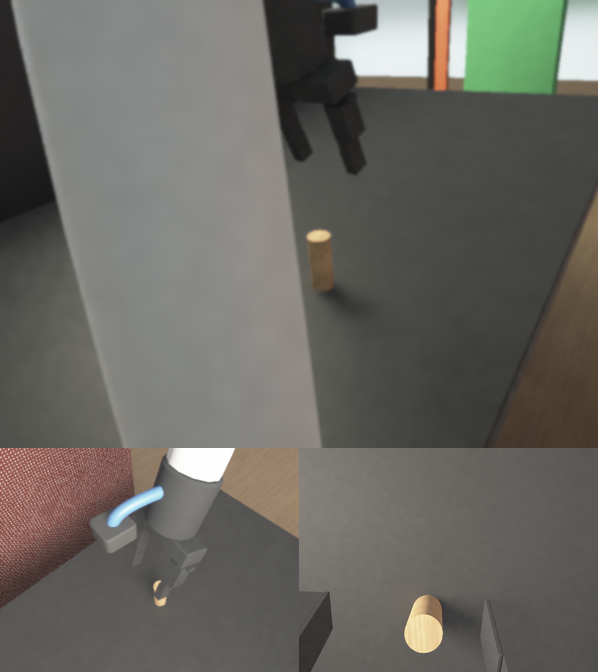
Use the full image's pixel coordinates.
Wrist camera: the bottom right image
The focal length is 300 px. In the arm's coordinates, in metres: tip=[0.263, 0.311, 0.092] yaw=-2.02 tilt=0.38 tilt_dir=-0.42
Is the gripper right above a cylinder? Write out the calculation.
Cylinder: pixel (424, 625)
Going straight down, the gripper lands at: (423, 573)
Error right in the image ≈ 0.005 m
Error up in the image ≈ -0.025 m
Image right, in the arm's axes = (cos(yaw), sin(yaw)) = (cos(-2.02), sin(-2.02)) = (-0.434, -0.901)
Image up, in the arm's axes = (-sin(yaw), cos(yaw)) = (0.901, -0.434)
Move = error right · image right + error up · image up = 0.005 · (-0.434, -0.901) + (-0.025) · (0.901, -0.434) = (-0.025, 0.006) m
Goal = tip + move = (0.263, 0.311) + (-0.025, 0.006) = (0.238, 0.317) m
Length of the move = √((-0.025)² + 0.006²) = 0.026 m
Lined up (within 0.02 m)? 0.026 ≥ 0.02, so no
